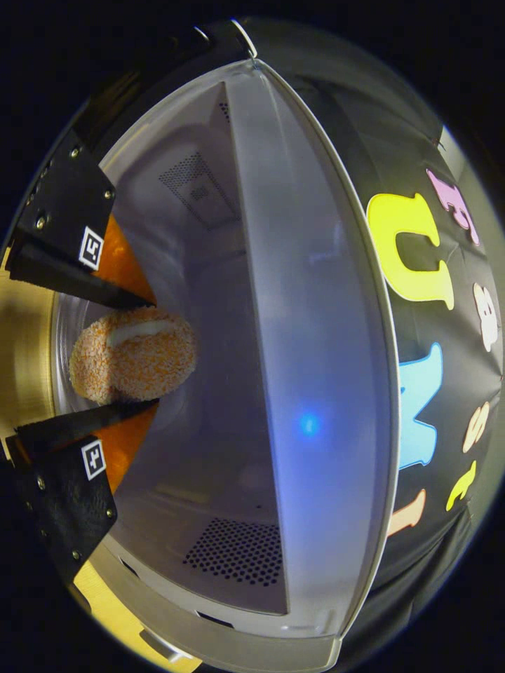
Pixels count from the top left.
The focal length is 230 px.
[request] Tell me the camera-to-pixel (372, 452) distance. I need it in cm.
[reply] 6.5
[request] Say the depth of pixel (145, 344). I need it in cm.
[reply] 11.0
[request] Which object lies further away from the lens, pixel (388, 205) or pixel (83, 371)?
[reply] pixel (388, 205)
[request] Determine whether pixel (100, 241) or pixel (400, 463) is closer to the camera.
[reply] pixel (100, 241)
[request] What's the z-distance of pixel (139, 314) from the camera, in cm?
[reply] 11.4
